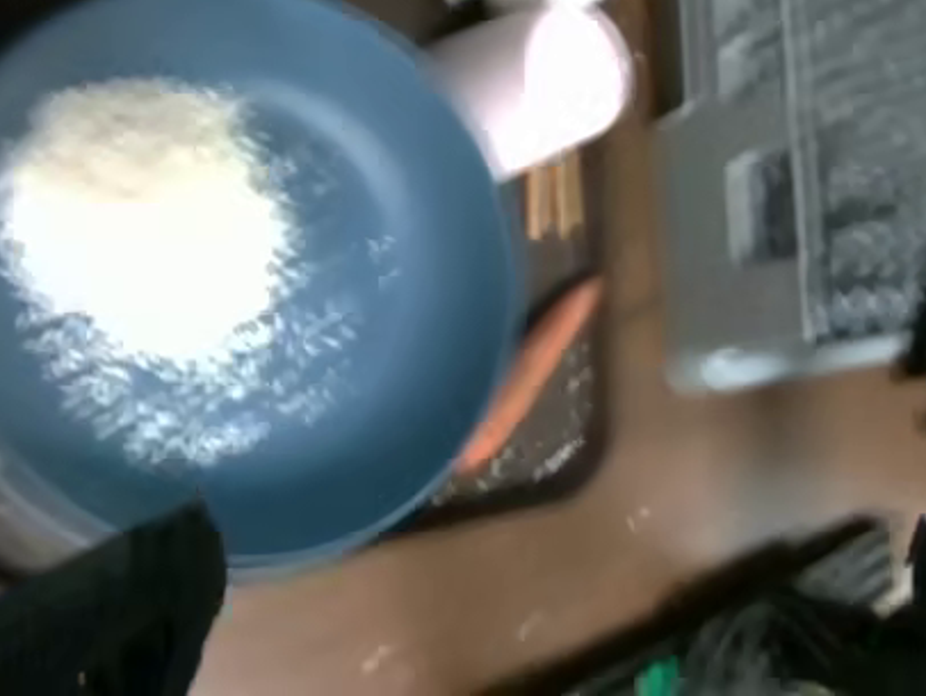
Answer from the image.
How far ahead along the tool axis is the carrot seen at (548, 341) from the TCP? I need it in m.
0.254 meters from the fingertips.
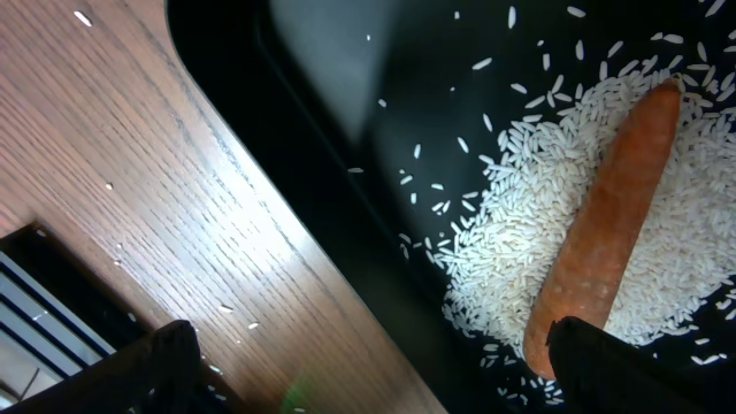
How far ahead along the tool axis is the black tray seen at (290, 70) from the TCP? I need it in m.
0.083 meters from the fingertips.
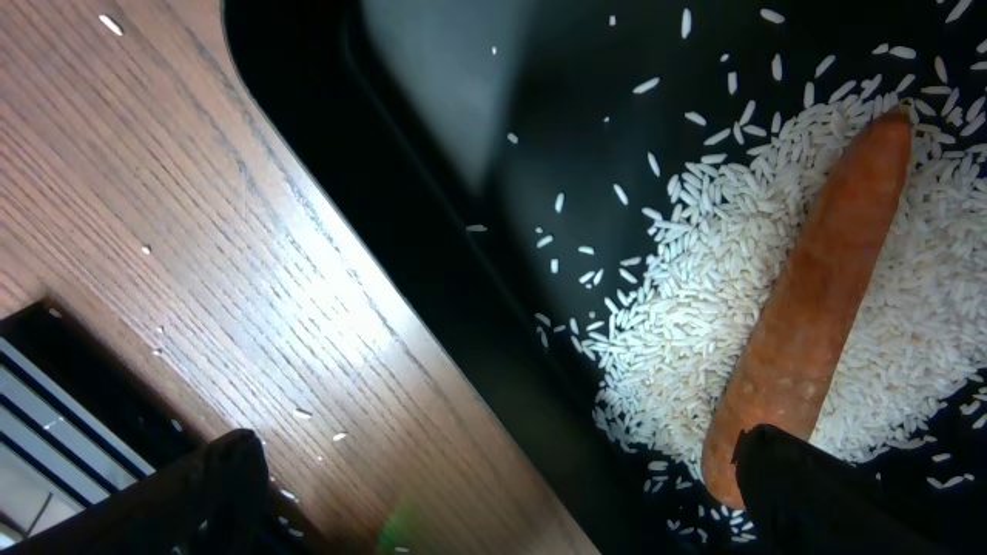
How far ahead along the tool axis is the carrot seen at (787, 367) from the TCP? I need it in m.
0.047 meters from the fingertips.
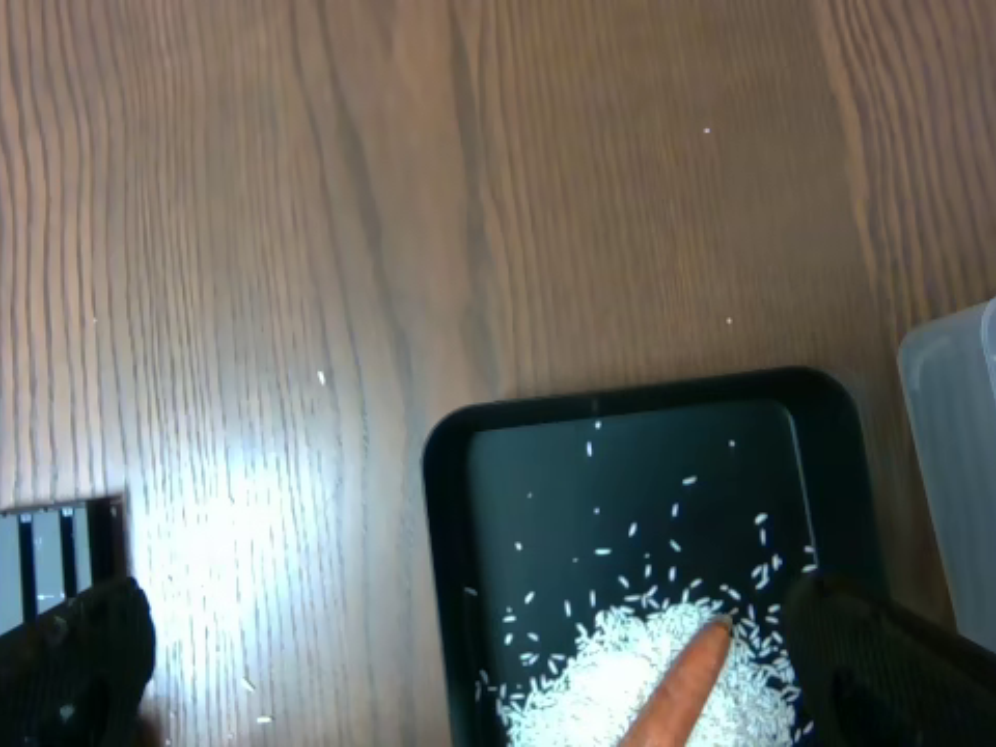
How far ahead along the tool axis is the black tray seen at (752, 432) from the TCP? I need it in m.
0.206 meters from the fingertips.
